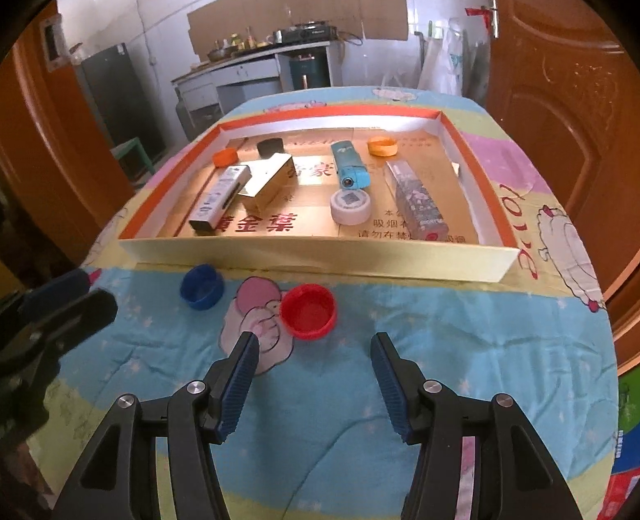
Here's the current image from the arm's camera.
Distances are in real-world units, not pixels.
Input: Report the point-to-point distance between pixel (318,213) and pixel (157,313). Use a full sentence.
Output: The distance separating pixel (318,213) and pixel (157,313) is roughly 14 cm.
Input: Work out which of pixel (106,256) and the red cap @ (308,306) is closer to the camera. Use a full sentence. Write 'can't see it' for anything that's not in the picture.
Output: Depth-wise, of pixel (106,256) and the red cap @ (308,306), the nearer is the red cap @ (308,306).
Input: Point to the cartoon-print cloth, then give the depth in cm. Write 'can't see it' for anything that's not in the picture.
Output: (445,360), 11 cm
Input: Need depth of pixel (167,144) from the camera. Use a full sentence.
Output: The depth at pixel (167,144) is 233 cm.
Input: Where along the depth axis is the blue cap @ (201,286), counting from the camera? Use a full sentence. Write 'can't see it' for anything that's not in the picture.
Output: From where the picture was taken, the blue cap @ (201,286) is about 16 cm away.
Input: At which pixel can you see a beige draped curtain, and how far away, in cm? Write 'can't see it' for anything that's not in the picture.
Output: can't see it
